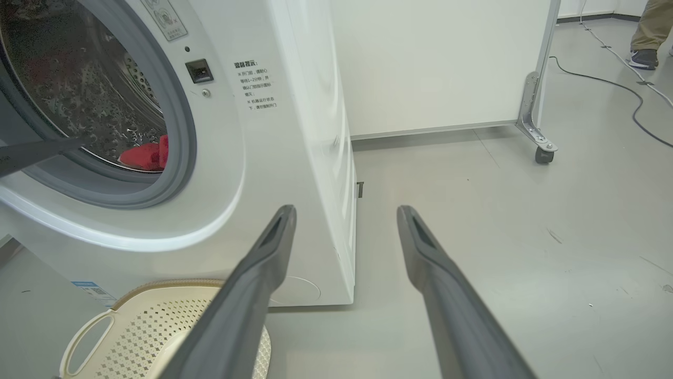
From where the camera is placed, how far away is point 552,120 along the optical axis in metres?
0.91

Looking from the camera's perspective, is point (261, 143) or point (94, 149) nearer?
point (261, 143)

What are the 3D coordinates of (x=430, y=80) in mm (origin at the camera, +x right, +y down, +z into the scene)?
(282, -380, 754)

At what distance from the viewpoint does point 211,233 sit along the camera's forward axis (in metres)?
0.37

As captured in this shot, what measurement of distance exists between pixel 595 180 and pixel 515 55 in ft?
1.30

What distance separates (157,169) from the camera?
41.3 centimetres

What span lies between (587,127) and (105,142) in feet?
4.37

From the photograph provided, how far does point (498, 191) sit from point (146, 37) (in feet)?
2.51

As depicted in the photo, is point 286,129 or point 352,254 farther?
point 352,254

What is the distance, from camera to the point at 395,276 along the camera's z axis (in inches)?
21.30

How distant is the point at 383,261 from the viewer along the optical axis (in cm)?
57.4

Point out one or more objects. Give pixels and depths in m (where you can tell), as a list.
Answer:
- wheeled white partition [431,63]: 0.727 m
- washing machine [295,132]: 0.264 m
- cable [625,87]

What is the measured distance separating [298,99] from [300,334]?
0.41 meters

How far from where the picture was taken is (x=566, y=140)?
2.607 ft

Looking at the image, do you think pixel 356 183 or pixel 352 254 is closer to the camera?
pixel 352 254

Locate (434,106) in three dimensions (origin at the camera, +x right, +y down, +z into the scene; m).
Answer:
(0.310, -0.321, 0.800)

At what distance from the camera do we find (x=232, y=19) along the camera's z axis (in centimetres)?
20.6

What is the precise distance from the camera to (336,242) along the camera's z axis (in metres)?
0.38
